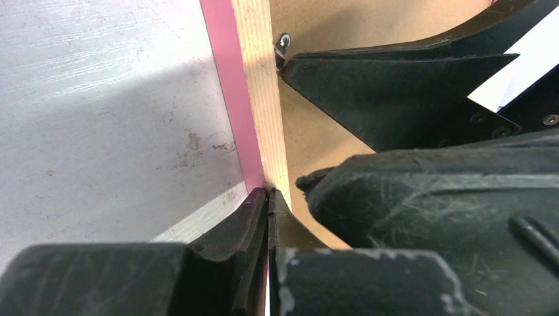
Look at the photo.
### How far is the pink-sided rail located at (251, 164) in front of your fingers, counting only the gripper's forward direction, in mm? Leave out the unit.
7

